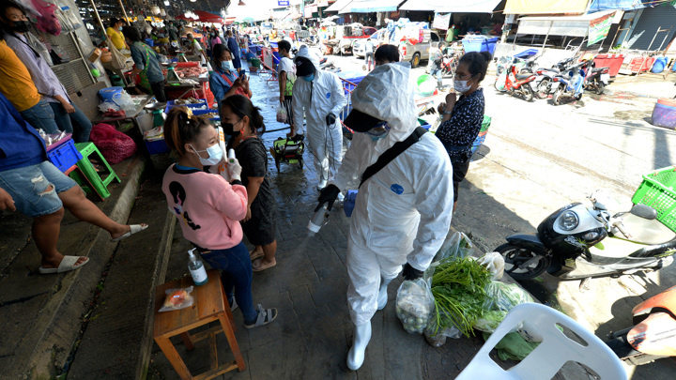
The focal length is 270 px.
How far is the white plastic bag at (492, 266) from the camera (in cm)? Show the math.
Endpoints: (482, 256), (501, 278)
True span ≈ 28.6 cm
Span in the image = √((501 - 482)² + (278 - 256)²) = 29 px
Depth = focal length × true span / span in the image = 270 × 28.6 / 29 = 266.3 cm
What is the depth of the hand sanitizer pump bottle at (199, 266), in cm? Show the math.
Endpoints: (188, 250), (203, 284)
True span ≈ 25.4 cm
Span in the image = √((203 - 188)² + (284 - 250)²) = 37 px
Depth = focal length × true span / span in the image = 270 × 25.4 / 37 = 185.4 cm
